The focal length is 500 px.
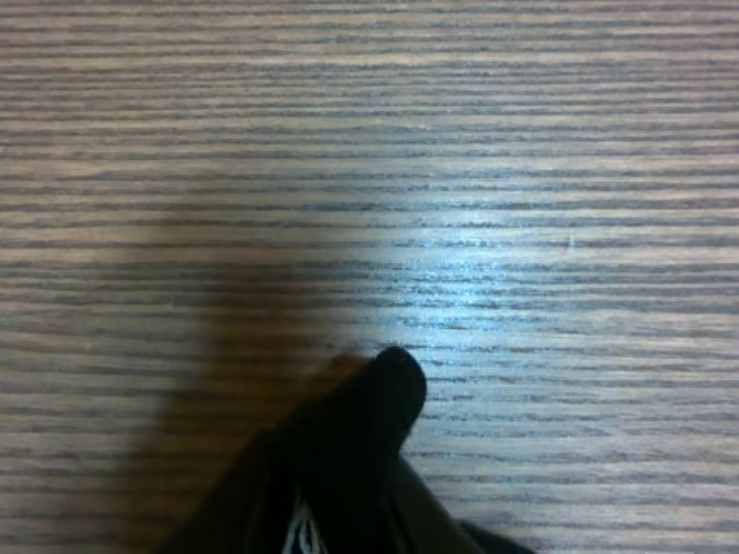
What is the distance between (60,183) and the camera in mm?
101

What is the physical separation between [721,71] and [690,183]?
0.026 metres

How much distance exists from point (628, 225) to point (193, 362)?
0.095 metres

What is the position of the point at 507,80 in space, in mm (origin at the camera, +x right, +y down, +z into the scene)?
(30, -42, 111)

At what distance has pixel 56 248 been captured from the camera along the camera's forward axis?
99 mm

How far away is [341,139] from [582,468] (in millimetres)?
84

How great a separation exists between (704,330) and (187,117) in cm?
11.8

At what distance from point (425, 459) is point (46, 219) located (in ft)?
0.306

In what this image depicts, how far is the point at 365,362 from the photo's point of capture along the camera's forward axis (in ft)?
0.336

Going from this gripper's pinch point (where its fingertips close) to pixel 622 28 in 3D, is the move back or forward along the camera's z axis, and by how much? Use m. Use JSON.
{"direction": "forward", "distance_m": 0.019}

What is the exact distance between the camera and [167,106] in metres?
0.104

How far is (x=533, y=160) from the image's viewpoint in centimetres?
11.0

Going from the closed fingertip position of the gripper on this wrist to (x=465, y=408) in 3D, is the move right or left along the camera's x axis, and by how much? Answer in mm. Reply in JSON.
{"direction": "right", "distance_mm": 28}

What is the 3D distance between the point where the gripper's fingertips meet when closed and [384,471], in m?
0.023

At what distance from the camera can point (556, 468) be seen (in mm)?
104

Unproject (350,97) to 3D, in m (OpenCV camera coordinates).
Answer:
(-0.004, -0.039, 0.108)

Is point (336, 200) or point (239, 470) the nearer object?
point (239, 470)

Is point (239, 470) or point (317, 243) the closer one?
point (239, 470)

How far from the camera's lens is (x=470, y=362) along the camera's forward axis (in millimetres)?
104

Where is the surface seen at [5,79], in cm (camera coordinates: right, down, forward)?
(-7.9, -4.3, 10.2)

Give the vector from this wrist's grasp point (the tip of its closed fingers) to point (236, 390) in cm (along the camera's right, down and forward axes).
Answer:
(-1.8, -1.1, 0.5)

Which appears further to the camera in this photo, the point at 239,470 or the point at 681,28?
the point at 681,28

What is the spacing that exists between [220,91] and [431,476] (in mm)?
92

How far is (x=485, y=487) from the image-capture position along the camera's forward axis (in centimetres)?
10.2

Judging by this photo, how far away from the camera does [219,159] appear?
0.104m
